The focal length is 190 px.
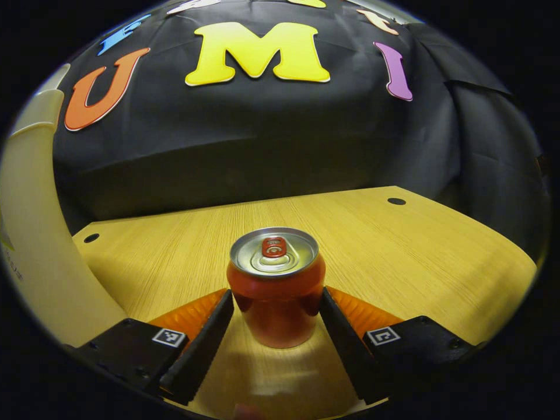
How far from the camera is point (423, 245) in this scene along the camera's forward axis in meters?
0.249

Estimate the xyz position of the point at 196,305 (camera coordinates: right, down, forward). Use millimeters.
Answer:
(-58, 75, 105)

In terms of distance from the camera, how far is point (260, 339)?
0.118 metres

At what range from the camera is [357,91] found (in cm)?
37.5

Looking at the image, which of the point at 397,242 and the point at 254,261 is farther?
the point at 397,242

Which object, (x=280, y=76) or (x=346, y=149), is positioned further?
(x=346, y=149)

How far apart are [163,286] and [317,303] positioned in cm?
20.2

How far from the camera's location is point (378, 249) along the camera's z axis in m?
0.259

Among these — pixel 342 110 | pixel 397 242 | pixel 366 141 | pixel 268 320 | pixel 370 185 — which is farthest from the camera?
pixel 370 185

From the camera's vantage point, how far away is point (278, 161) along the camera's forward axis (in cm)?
43.7

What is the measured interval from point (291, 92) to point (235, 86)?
0.129 metres

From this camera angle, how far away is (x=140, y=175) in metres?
0.358

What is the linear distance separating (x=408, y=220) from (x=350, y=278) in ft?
0.823

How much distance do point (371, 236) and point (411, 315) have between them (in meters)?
0.185

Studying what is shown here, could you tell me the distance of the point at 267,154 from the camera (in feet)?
1.382

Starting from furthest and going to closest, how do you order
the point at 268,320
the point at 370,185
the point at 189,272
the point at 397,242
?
the point at 370,185, the point at 397,242, the point at 189,272, the point at 268,320

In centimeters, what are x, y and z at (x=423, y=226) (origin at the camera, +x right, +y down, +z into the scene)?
(30.8, 3.6, 31.2)

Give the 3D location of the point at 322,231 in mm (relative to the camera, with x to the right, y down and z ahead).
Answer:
(77, 44, 331)

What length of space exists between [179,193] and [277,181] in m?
0.256

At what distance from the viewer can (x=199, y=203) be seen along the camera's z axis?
18.00 inches

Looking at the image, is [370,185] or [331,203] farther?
[370,185]

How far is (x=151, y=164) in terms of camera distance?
0.353 metres

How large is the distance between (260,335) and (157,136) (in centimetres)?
45.2
